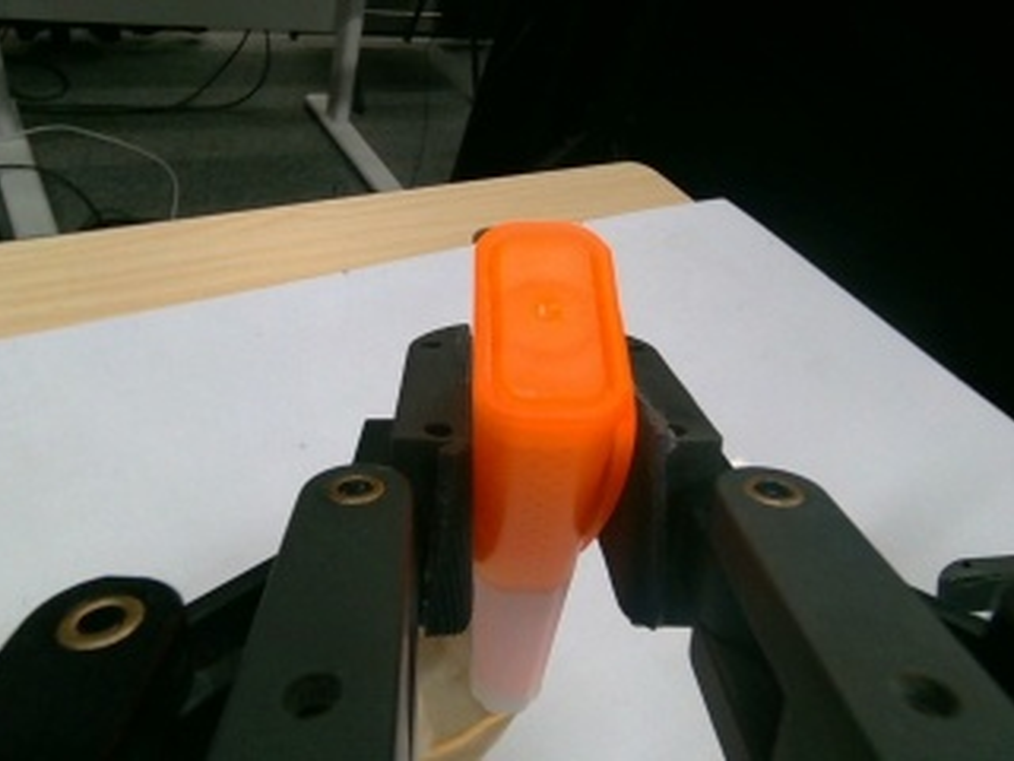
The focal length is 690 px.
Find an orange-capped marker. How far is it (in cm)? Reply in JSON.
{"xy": [552, 388], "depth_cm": 8.0}
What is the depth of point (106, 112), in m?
1.550
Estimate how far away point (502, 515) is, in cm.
8.9
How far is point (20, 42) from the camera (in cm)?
164.6
